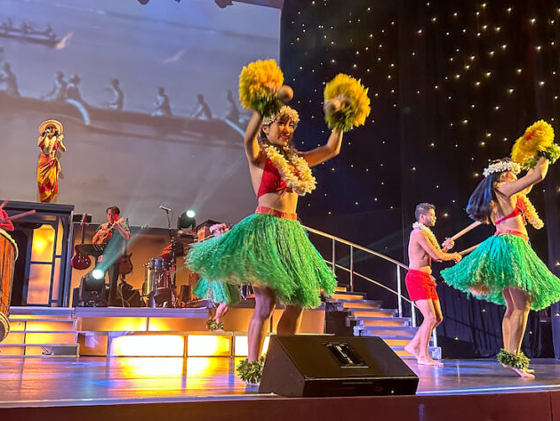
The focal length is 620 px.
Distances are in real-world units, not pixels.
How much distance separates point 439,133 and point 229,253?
6.20 m

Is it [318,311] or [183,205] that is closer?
[318,311]

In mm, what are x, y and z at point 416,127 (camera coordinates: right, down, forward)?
(1975, -1205, 9017)

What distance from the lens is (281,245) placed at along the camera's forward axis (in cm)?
317

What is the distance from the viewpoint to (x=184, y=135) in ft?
35.4

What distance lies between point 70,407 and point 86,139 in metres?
8.95

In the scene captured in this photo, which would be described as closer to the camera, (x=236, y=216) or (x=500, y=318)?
(x=500, y=318)

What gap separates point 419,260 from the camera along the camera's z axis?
20.7 feet

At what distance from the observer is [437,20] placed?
8.99 m

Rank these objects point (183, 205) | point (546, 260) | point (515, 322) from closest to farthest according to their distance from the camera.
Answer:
point (515, 322), point (546, 260), point (183, 205)

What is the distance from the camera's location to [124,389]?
3024 mm

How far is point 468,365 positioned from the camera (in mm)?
5889

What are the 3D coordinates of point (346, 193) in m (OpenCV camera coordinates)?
(1.18, -0.31, 11.10)

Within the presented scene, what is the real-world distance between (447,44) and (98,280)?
5969mm

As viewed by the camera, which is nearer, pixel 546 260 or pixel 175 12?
pixel 546 260

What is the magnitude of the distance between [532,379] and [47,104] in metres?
8.56

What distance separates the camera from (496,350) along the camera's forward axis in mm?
7842

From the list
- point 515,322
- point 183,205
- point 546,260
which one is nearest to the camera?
point 515,322

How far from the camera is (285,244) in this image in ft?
10.4

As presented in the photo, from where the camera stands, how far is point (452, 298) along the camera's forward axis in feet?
27.4

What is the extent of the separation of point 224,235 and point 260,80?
2.70ft

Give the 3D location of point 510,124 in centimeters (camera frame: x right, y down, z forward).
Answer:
(295, -111, 802)

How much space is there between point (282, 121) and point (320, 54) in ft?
27.4
